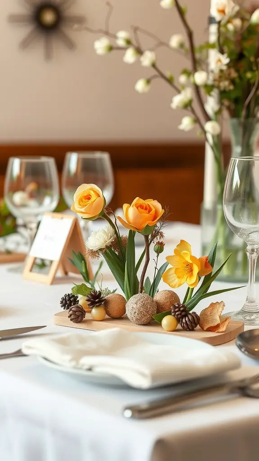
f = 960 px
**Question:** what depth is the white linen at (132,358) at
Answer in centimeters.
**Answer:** 94.1 centimeters

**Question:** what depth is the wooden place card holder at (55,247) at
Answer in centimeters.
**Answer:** 151.8 centimeters

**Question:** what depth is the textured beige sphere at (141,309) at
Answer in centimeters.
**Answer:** 112.6 centimeters

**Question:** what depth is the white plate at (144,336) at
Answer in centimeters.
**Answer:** 103.8 centimeters

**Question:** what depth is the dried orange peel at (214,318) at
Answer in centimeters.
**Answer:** 110.5 centimeters

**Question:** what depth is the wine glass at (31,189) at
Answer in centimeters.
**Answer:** 163.6 centimeters

